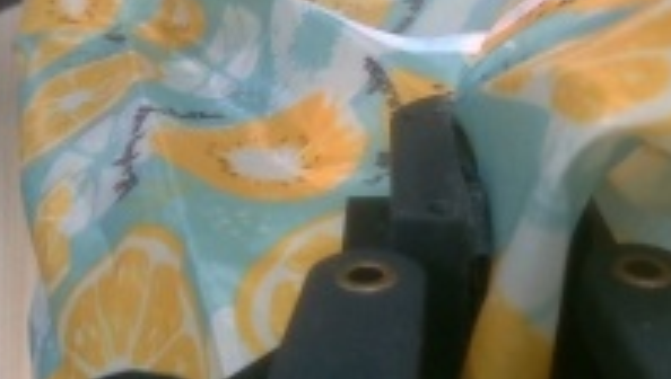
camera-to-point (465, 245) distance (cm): 8
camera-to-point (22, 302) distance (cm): 30
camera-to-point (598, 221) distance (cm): 8
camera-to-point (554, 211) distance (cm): 7
